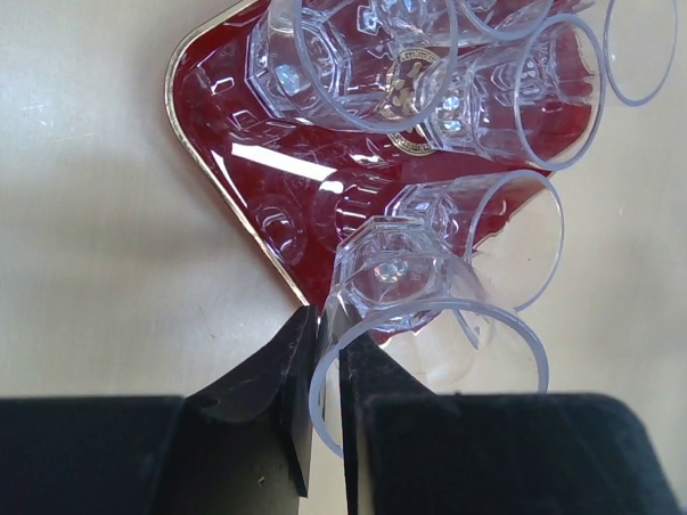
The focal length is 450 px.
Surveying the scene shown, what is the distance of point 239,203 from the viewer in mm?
192

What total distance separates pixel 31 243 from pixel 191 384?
0.088 m

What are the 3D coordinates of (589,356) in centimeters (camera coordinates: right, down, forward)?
(21.3, 8.5, 38.0)

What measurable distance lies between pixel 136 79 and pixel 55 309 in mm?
94

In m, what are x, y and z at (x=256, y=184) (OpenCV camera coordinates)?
(-0.038, -0.032, 0.196)

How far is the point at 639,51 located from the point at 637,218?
5.20 inches

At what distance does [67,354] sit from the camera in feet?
0.577

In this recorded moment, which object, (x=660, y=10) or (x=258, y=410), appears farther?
(x=660, y=10)

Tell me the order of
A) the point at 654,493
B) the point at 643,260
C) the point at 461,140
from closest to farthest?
the point at 654,493 → the point at 461,140 → the point at 643,260

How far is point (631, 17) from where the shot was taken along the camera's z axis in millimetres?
326

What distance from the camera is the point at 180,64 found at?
0.165 m

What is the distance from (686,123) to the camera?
1.293ft

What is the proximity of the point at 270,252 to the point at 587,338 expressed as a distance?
304mm

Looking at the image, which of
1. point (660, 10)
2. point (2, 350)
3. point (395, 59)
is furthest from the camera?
point (660, 10)

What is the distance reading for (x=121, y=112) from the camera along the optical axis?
6.77 inches

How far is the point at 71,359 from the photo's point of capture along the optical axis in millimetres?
177

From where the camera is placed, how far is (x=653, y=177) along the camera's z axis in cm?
38.2

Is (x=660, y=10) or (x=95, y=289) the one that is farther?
(x=660, y=10)

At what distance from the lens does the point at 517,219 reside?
29.8 centimetres

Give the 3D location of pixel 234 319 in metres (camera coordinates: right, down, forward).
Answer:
(-0.051, 0.029, 0.209)

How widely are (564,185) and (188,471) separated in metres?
0.335

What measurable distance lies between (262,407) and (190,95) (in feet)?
0.460

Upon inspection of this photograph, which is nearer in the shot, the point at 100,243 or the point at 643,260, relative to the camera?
the point at 100,243
